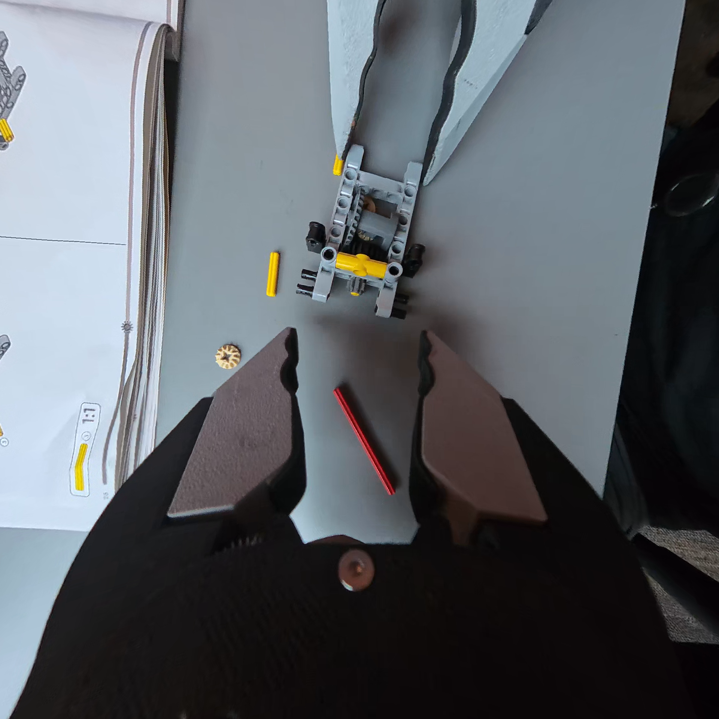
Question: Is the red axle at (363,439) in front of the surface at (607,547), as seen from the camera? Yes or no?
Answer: No.

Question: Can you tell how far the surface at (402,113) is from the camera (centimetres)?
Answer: 16.9 centimetres.

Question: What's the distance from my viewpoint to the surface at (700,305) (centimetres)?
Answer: 20.6 centimetres.

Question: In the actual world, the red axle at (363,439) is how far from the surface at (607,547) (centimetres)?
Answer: 11.2 centimetres.

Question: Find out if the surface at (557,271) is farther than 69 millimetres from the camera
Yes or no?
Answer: Yes.

